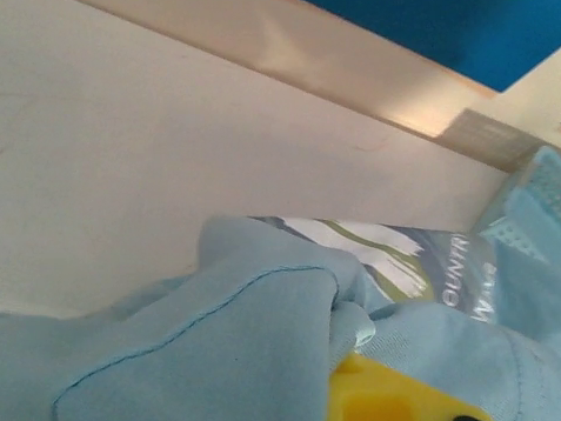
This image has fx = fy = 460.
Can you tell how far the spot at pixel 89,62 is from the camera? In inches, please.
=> I'd estimate 20.6 in.
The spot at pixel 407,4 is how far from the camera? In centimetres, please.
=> Estimated at 52.1 cm.
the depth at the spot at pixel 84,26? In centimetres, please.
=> Its depth is about 54.1 cm.
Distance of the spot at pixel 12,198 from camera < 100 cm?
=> Yes
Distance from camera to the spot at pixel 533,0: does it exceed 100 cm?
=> No
